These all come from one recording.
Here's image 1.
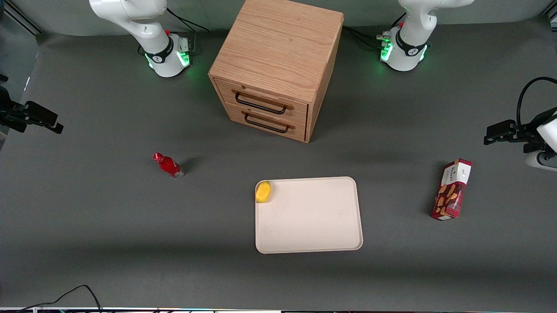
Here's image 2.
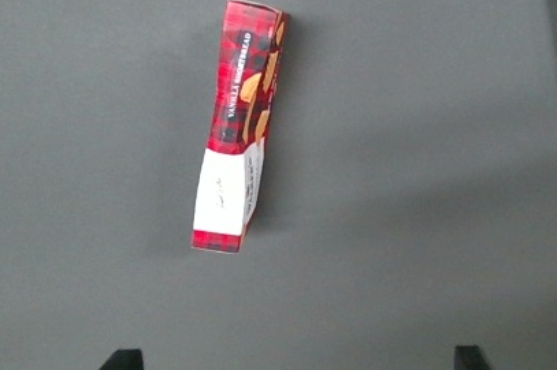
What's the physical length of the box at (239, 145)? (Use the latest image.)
Roughly 9.1in.
